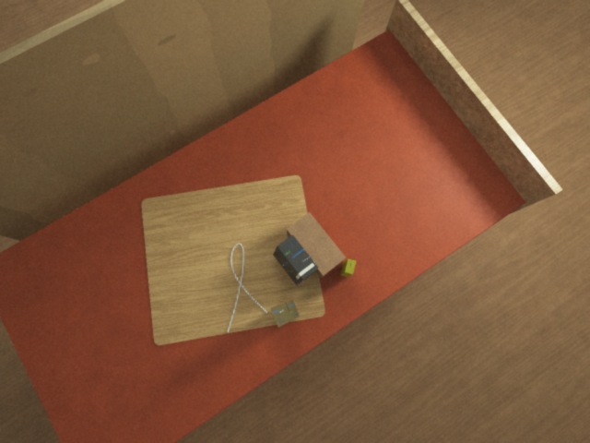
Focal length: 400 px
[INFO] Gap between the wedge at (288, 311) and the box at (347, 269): 128 mm
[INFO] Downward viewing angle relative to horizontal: 77 degrees
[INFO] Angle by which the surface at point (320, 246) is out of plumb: 90 degrees
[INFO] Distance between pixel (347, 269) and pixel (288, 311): 160 mm
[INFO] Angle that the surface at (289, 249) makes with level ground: 11 degrees
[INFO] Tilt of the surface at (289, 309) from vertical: 21 degrees
